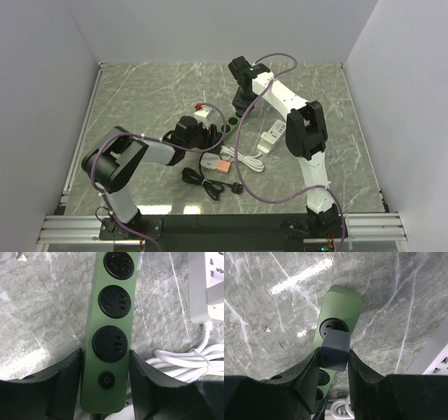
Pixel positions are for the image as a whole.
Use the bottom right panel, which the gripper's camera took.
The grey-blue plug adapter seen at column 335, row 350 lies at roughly 127 mm from the camera.
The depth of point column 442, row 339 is 171 mm.
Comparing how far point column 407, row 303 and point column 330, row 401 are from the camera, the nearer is point column 407, row 303.
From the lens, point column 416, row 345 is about 201 mm away.
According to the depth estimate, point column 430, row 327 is 184 mm from the camera.
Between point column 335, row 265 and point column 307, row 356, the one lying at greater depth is point column 335, row 265.
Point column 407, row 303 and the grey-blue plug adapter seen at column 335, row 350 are 114 mm apart.
